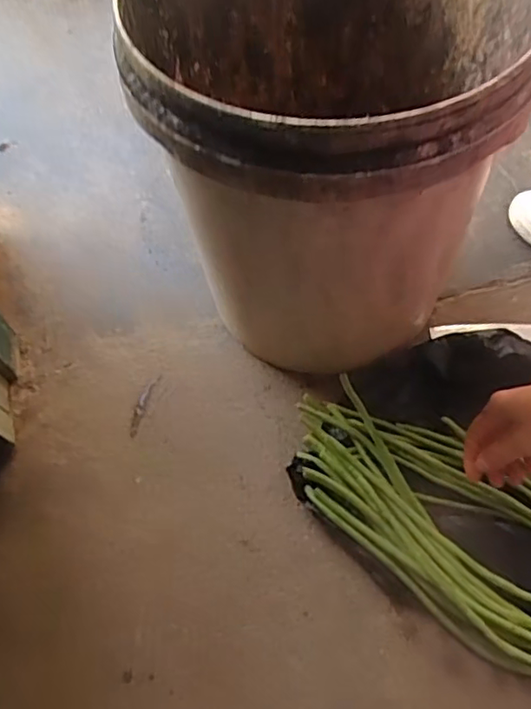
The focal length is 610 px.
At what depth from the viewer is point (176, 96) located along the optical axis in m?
0.38

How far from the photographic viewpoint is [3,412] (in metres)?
0.70

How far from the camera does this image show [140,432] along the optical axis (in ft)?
2.23

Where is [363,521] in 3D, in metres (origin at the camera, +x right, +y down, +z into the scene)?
(0.092, 0.157, 0.575)

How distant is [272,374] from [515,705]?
387 millimetres

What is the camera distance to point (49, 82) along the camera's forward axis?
1.13 metres

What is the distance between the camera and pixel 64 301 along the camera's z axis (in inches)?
31.67

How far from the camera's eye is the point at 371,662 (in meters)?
0.55

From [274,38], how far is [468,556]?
55.5cm

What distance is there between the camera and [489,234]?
2.572ft

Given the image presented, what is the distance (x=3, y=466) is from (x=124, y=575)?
20.8 centimetres

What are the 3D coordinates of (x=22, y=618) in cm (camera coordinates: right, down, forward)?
(-24.1, 26.2, 62.1)

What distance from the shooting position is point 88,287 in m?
0.81

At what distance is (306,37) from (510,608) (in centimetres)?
59.4

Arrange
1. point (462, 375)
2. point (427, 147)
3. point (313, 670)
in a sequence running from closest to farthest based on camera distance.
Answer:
point (427, 147)
point (313, 670)
point (462, 375)

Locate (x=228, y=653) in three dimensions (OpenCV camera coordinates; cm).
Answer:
(-3.4, 27.7, 57.4)

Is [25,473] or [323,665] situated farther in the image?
[25,473]

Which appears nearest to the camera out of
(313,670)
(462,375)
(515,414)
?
(515,414)

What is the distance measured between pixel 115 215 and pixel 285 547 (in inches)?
20.77

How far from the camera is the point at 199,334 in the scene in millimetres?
742

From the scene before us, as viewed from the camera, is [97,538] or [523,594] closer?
[523,594]

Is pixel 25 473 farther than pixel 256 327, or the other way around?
pixel 25 473

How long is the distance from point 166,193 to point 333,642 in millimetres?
607
